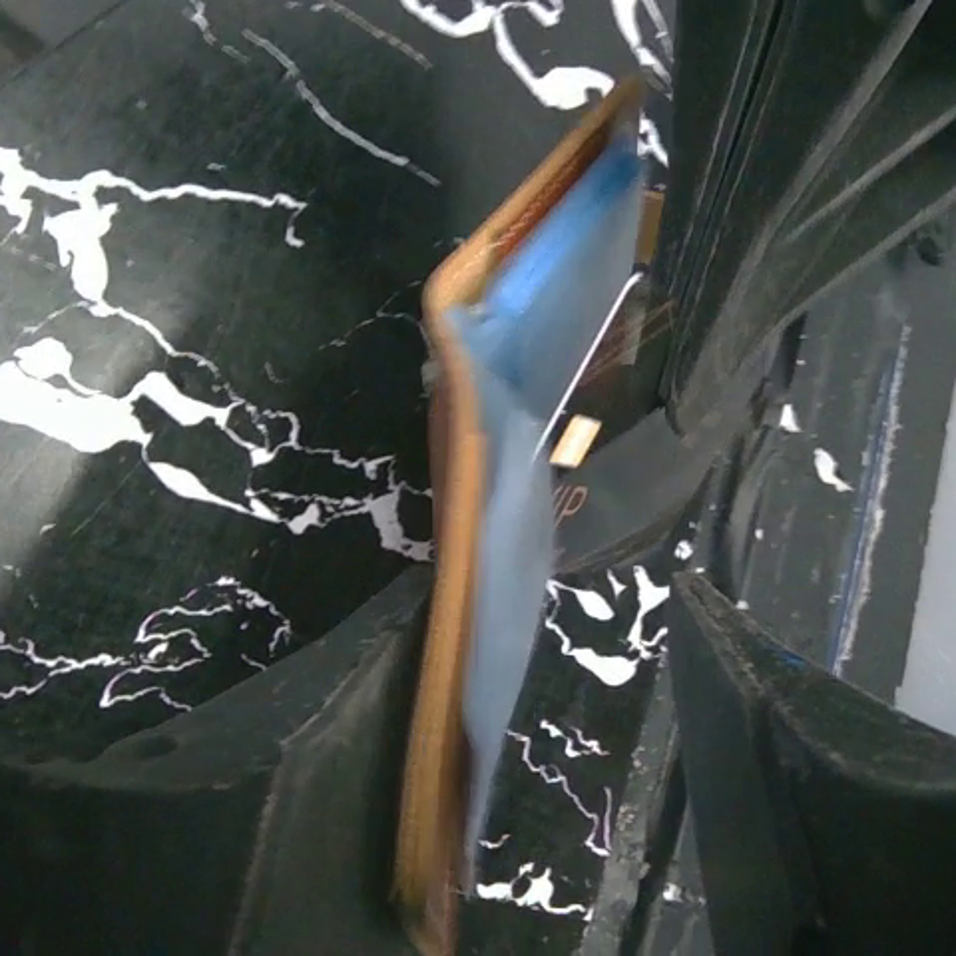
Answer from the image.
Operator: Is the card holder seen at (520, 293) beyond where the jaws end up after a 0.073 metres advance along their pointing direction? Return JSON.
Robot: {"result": false}
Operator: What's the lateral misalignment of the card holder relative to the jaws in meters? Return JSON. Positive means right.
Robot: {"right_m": -0.005}
